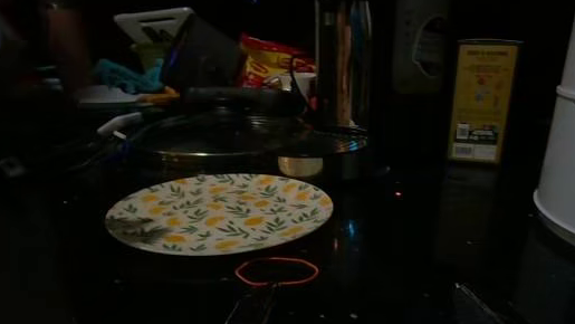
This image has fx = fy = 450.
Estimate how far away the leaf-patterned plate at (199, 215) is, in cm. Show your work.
Physical span ≈ 18.5 cm
Endpoints: (106, 221), (332, 207)
Apparent span = √((332 − 106)² + (221 − 207)²) = 226 px
Depth = focal length × physical span ÷ apparent span = 450 × 18.5 ÷ 226 = 36.8 cm
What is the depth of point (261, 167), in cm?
54.4
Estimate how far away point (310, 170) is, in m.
0.47
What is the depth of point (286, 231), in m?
0.36
